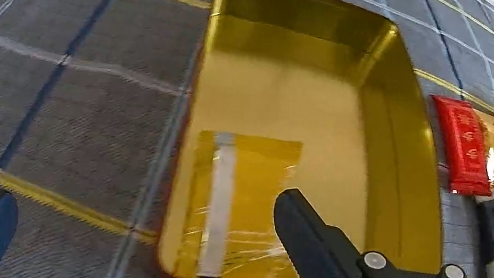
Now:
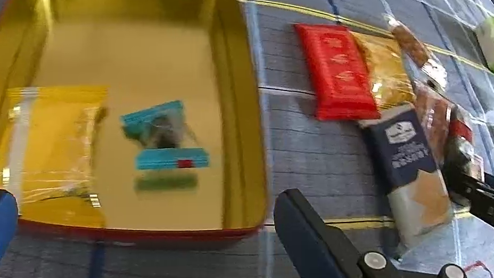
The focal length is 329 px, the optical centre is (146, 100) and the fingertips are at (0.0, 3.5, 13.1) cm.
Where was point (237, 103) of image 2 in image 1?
[401, 173]
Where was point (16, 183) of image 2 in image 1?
[219, 242]
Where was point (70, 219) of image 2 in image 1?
out of view
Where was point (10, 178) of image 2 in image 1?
[211, 236]
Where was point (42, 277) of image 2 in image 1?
out of view
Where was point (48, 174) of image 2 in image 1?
[255, 236]
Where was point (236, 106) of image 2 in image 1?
[398, 175]
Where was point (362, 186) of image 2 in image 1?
[472, 256]
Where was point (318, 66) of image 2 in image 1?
[453, 142]
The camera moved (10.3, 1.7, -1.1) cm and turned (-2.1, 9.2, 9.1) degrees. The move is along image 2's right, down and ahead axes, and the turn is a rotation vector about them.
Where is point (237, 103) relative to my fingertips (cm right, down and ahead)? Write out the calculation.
Same point in image 1: (401, 173)
Lens distortion: too large to triangulate
Depth ≈ 23.2 cm
Right of the camera ≈ 6.6 cm
Down from the camera ≈ 0.2 cm
From the fingertips = (right, down, depth) - fingertips = (6.6, 0.2, 23.2) - (0.0, 3.5, 13.1) = (6.6, -3.3, 10.1) cm
Between the fingers? no
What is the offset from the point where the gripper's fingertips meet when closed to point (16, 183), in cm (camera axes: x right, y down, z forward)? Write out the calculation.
Same point in image 1: (219, 242)
Lens distortion: too large to triangulate
Depth ≈ 18.4 cm
Right of the camera ≈ -7.8 cm
Down from the camera ≈ 5.0 cm
From the fingertips = (right, down, depth) - fingertips = (-7.8, 5.0, 18.4) - (0.0, 3.5, 13.1) = (-7.8, 1.5, 5.3) cm
Between the fingers? no
